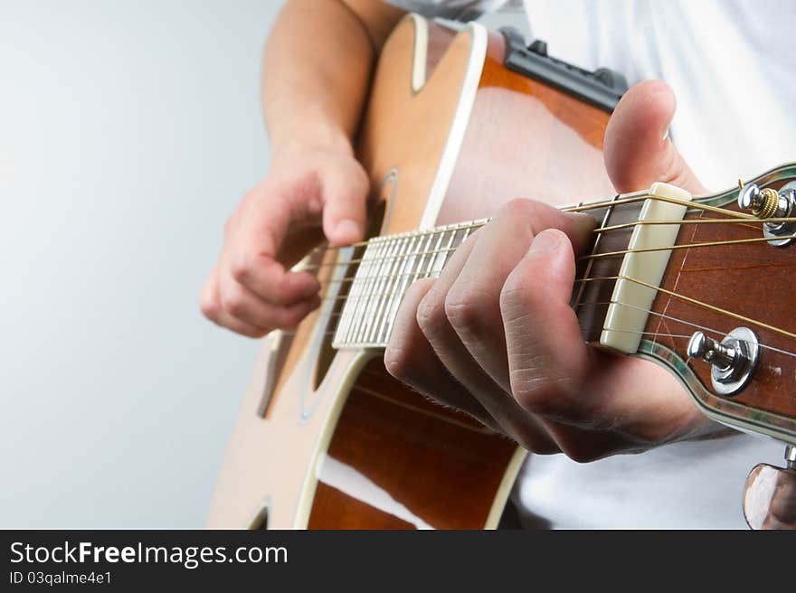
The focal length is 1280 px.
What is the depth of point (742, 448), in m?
0.606
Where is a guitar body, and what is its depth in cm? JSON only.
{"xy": [349, 395], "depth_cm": 72.5}
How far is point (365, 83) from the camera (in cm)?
98.7
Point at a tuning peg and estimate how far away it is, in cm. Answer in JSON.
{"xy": [727, 358], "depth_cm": 41.7}
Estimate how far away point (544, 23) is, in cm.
82.4
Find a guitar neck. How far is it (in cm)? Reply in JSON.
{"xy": [438, 249], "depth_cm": 58.0}
